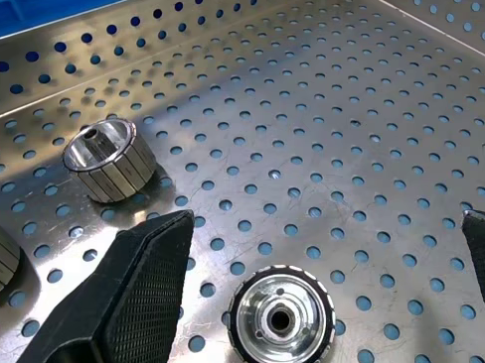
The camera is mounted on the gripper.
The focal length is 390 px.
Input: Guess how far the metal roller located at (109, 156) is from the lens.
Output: The depth is 17.3 cm.
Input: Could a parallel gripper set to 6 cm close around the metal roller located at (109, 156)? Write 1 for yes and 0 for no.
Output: 1
